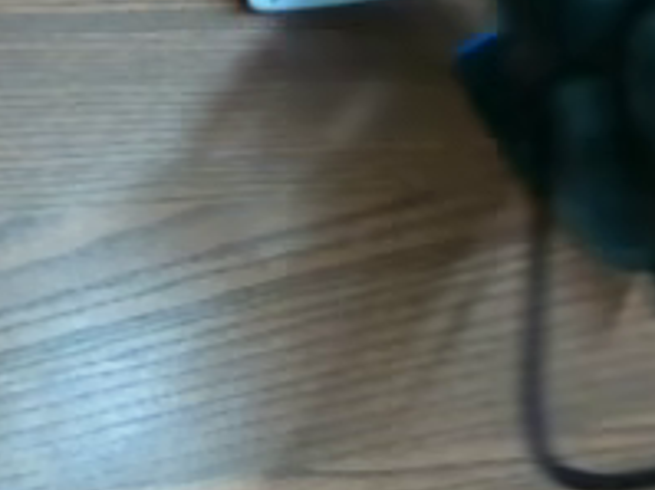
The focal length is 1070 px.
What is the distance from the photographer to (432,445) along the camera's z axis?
0.48m

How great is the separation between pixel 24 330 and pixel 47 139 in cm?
8.4

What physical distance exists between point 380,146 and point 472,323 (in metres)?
0.10

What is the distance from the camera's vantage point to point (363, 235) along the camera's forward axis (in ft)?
1.63

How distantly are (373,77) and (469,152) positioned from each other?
0.194 ft

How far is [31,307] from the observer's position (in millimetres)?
439

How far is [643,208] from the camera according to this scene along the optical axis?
0.968 feet

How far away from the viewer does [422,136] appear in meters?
0.52

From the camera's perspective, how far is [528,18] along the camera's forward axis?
0.970 ft

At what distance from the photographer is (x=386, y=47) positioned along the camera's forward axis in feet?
1.73

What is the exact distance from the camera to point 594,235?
304 millimetres

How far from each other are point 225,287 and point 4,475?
12.2 centimetres

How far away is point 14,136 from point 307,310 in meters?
0.15

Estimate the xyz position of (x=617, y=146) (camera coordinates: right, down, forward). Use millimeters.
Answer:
(77, -26, 292)

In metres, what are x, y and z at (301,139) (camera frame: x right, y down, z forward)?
(-0.013, -0.048, 0.500)

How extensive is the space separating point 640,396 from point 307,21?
0.24 meters

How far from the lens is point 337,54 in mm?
517

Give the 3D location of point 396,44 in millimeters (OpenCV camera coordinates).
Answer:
(33, -97, 530)
